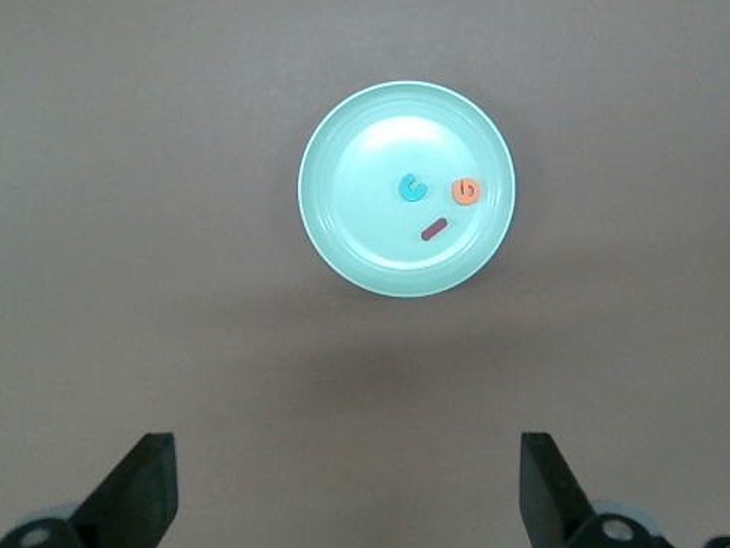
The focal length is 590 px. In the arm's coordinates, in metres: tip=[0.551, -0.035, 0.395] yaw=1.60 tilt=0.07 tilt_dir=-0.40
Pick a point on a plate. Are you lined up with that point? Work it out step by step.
Plate: at (407, 176)
Spot straight below the gripper: (388, 228)
Offset right in the picture ~ 0.018 m
Offset up in the picture ~ 0.048 m
Picture right, in the arm's axes = (cos(yaw), sin(yaw)) = (cos(1.60), sin(1.60)) = (-0.029, 1.000)
Picture up, in the arm's axes = (-sin(yaw), cos(yaw)) = (-1.000, -0.029)
Move = offset right * picture right + offset up * picture up = 0.018 * (-0.029, 1.000) + 0.048 * (-1.000, -0.029) = (-0.049, 0.017) m
Target = tip + move = (0.551, -0.035) + (-0.049, 0.017) = (0.502, -0.018) m
Length of the move = sqrt((-0.049)**2 + 0.017**2) = 0.052 m
Lined up (within 0.02 m)? 0.052 >= 0.02, so no
